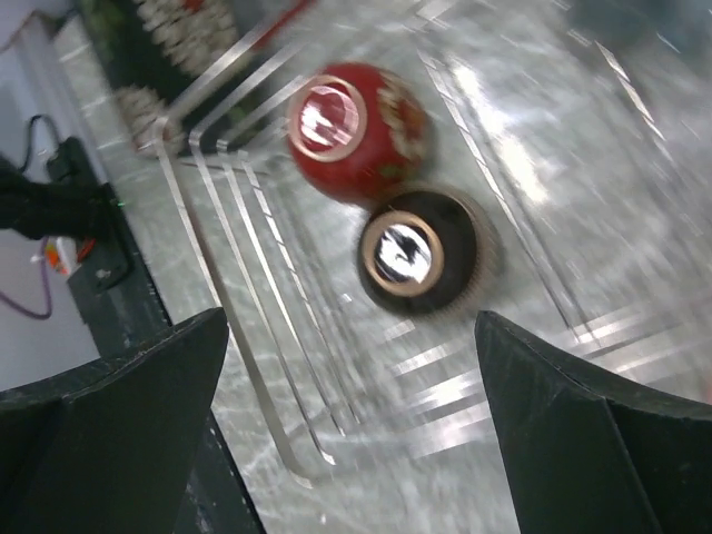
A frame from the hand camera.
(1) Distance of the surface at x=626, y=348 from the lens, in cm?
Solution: 32.4 cm
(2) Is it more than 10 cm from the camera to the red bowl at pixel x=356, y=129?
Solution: yes
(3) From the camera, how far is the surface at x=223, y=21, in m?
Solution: 0.463 m
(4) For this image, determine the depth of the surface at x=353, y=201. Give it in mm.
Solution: 358 mm
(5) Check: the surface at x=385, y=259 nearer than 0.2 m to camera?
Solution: no
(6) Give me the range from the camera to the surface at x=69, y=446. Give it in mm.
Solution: 72 mm
